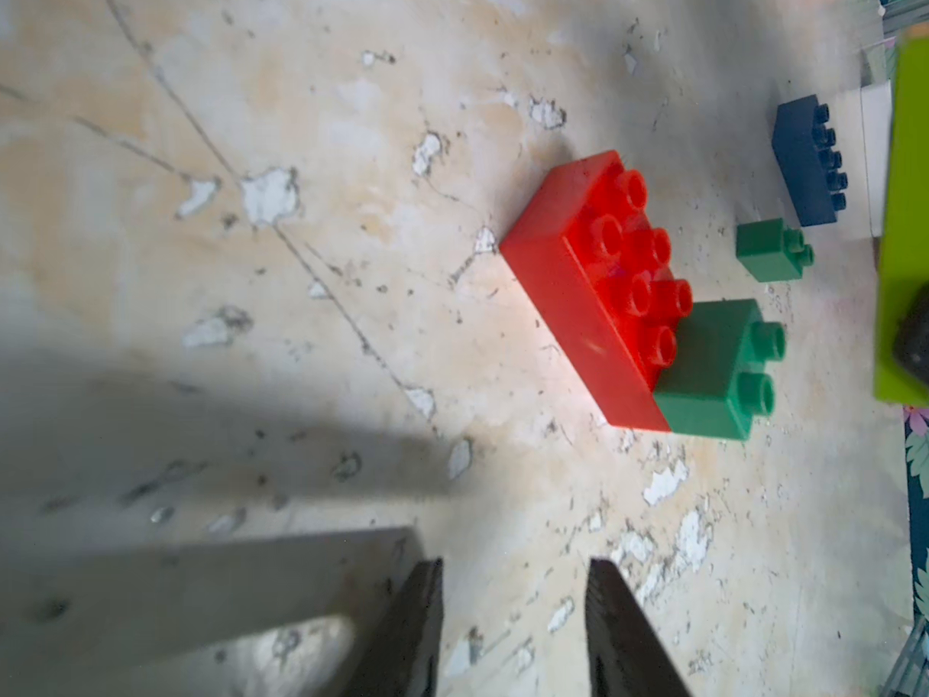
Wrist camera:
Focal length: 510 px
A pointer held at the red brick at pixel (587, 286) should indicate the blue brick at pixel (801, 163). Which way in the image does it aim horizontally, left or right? right
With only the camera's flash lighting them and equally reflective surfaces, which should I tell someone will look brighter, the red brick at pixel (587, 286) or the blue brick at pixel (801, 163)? the red brick
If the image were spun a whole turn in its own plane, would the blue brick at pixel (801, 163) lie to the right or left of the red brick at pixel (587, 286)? right
